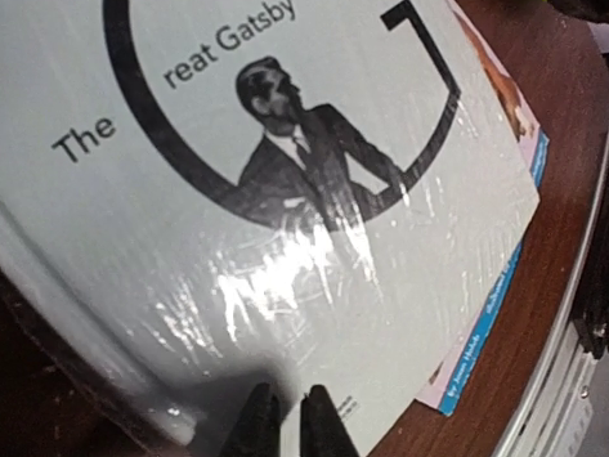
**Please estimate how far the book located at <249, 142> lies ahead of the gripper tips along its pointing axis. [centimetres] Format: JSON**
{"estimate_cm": 2.7}

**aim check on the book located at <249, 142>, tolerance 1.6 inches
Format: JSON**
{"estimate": false}

